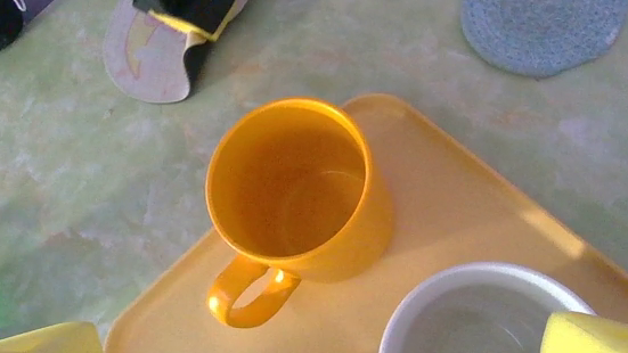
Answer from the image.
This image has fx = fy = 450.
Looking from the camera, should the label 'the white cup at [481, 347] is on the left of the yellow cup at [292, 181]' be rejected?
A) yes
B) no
A
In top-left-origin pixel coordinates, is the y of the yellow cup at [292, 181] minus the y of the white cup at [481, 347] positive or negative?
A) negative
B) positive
A
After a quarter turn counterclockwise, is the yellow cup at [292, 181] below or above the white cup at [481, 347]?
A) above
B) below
B
